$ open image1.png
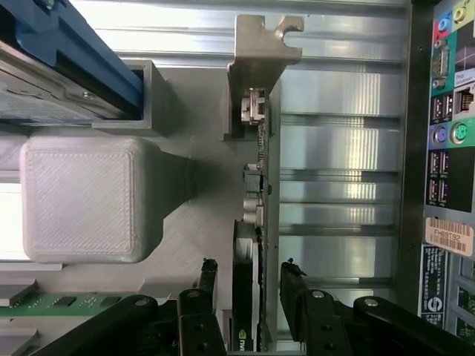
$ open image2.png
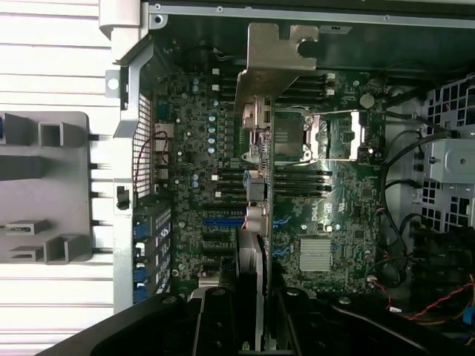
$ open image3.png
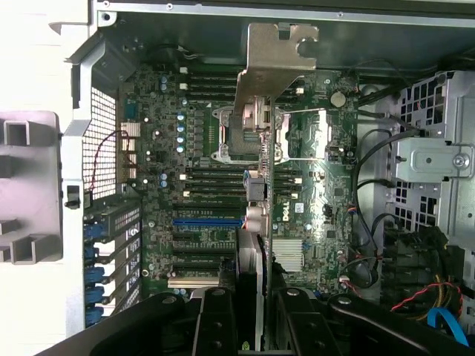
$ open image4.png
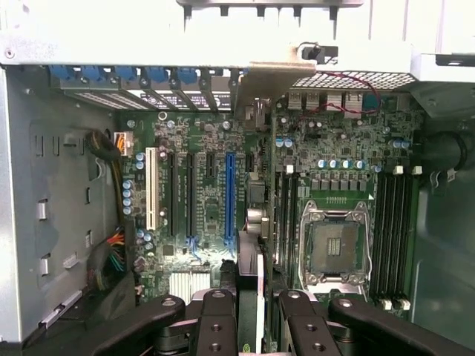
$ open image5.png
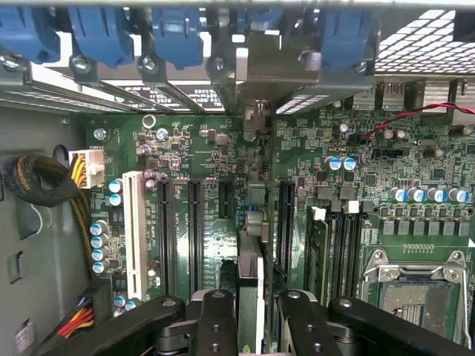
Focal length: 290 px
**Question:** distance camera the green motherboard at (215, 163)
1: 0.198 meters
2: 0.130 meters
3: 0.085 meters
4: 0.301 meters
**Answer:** 1

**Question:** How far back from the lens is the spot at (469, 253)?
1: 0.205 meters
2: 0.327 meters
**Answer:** 1

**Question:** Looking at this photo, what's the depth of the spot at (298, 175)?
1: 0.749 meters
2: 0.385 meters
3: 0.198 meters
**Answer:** 3

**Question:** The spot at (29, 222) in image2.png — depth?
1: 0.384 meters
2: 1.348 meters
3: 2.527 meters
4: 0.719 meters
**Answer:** 1

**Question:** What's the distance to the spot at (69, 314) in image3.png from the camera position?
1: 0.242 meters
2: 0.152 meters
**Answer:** 1

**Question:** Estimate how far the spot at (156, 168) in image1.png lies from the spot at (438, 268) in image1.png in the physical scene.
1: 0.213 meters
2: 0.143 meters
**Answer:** 1

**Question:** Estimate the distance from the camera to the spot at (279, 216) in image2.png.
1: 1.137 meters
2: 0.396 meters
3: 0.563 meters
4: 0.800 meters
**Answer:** 2

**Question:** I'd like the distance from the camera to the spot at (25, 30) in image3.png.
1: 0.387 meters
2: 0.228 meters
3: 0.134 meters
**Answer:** 1

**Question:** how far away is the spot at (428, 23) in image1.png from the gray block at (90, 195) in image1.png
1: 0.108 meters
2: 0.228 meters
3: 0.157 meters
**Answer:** 2

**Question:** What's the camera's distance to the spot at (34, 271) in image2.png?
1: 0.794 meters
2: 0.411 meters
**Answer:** 2

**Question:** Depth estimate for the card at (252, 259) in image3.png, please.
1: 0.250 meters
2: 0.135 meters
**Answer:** 2

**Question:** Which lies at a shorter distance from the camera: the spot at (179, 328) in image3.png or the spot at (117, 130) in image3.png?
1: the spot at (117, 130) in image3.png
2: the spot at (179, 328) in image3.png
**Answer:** 2

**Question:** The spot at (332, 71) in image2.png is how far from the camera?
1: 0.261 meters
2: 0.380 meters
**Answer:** 2

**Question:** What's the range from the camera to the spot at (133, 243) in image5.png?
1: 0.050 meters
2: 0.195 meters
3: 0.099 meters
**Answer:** 2

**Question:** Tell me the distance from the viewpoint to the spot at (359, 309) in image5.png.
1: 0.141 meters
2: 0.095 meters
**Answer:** 2

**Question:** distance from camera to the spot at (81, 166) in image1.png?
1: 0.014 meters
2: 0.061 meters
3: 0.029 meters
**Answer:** 2

